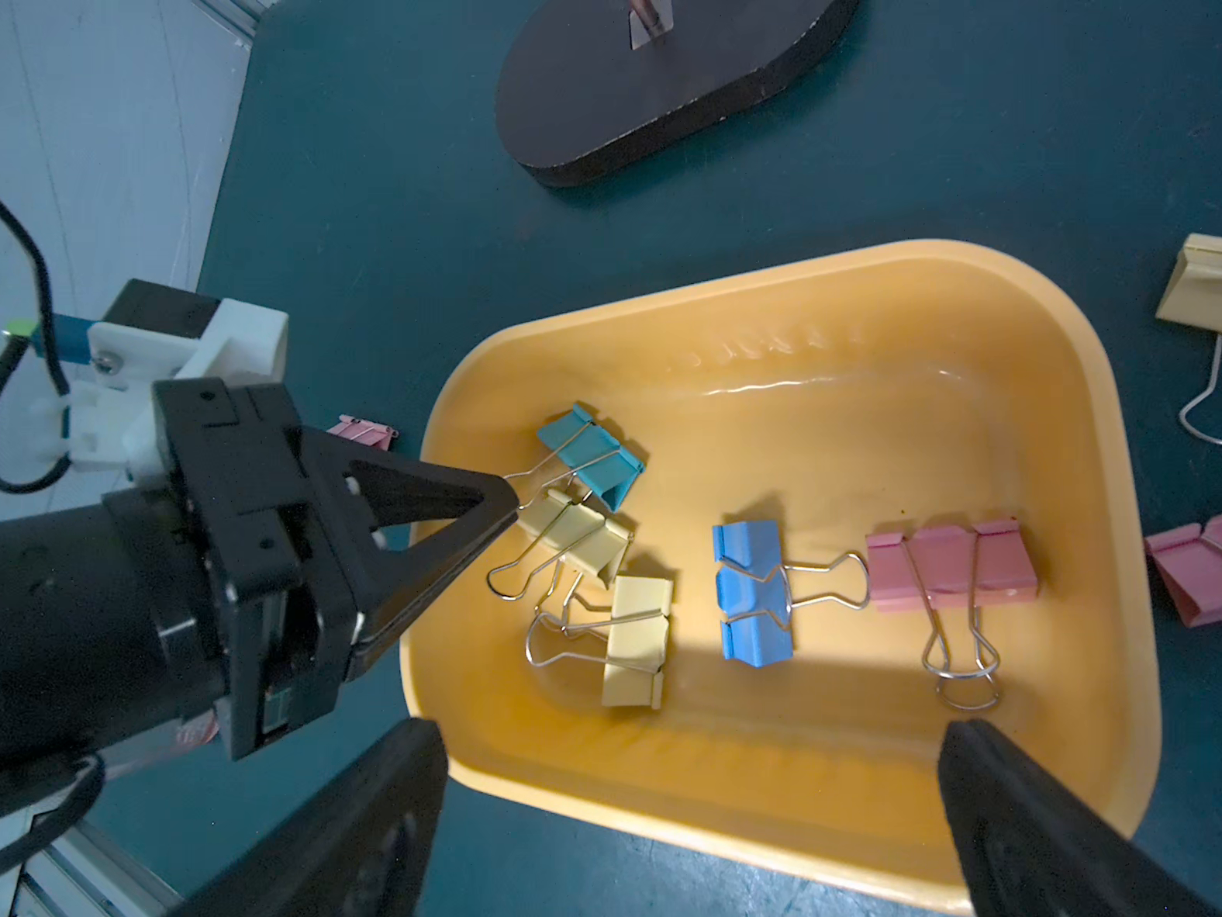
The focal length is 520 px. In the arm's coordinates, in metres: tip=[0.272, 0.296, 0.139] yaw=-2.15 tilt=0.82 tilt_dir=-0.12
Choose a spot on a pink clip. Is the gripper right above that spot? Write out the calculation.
Pink clip: at (1216, 589)
Spot straight below the gripper: (817, 672)
Error right in the image ≈ 0.122 m
Error up in the image ≈ 0.029 m
Image right, in the arm's axes = (cos(yaw), sin(yaw)) = (cos(-2.15), sin(-2.15)) = (-0.547, -0.837)
Image up, in the arm's axes = (-sin(yaw), cos(yaw)) = (0.837, -0.547)
Move = error right × image right + error up × image up = 0.122 × (-0.547, -0.837) + 0.029 × (0.837, -0.547) = (-0.042, -0.118) m
Target = tip + move = (0.272, 0.296) + (-0.042, -0.118) = (0.230, 0.178) m
Distance to move = √((-0.042)² + (-0.118)²) = 0.125 m
Lined up (within 0.02 m)? 0.125 ≥ 0.02, so no
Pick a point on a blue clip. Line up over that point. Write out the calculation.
Blue clip: at (575, 437)
Spot straight below the gripper: (817, 672)
Error right in the image ≈ -0.110 m
Error up in the image ≈ 0.098 m
Image right, in the arm's axes = (cos(yaw), sin(yaw)) = (cos(-2.15), sin(-2.15)) = (-0.547, -0.837)
Image up, in the arm's axes = (-sin(yaw), cos(yaw)) = (0.837, -0.547)
Move = error right × image right + error up × image up = -0.110 × (-0.547, -0.837) + 0.098 × (0.837, -0.547) = (0.142, 0.038) m
Target = tip + move = (0.272, 0.296) + (0.142, 0.038) = (0.414, 0.334) m
Distance to move = √(0.142² + 0.038²) = 0.147 m
Lined up before the move (within 0.02 m)? 0.147 ≥ 0.02, so no
